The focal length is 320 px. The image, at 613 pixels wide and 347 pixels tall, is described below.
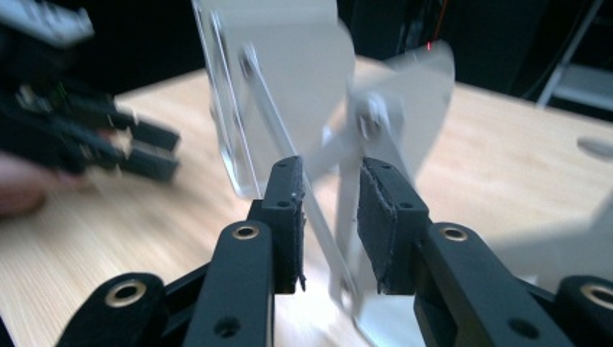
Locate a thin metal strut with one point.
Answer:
[320, 232]

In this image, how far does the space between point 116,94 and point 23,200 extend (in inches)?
40.51

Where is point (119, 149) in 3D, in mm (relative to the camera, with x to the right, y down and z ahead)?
(-136, -17, 228)

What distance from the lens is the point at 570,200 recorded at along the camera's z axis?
301 mm

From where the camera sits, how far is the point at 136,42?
1102 millimetres

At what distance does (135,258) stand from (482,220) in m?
0.286

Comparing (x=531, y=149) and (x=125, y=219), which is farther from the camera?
(x=531, y=149)

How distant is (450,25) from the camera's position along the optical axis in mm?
1742

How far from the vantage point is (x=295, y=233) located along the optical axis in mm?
79

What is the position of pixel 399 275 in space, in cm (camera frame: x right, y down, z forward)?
(2.4, 2.6, 8.1)

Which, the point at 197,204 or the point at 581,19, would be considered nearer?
the point at 197,204

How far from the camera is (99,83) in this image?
1.060 metres

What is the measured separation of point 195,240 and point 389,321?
15.5 cm

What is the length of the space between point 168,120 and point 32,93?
0.187 m

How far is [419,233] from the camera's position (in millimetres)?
77

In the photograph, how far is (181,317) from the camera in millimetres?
62

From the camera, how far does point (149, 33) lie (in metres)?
1.124
